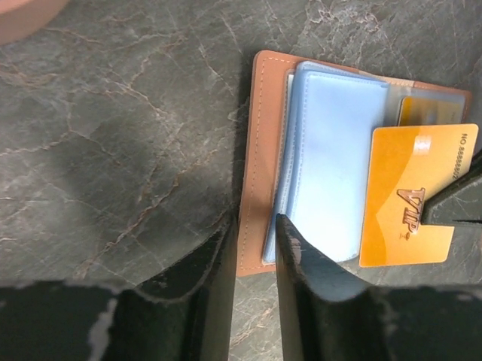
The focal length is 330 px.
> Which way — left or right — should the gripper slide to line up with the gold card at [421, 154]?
Right.
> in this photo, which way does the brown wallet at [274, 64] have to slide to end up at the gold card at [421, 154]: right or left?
Right.
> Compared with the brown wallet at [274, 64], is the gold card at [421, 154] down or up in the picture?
Down.
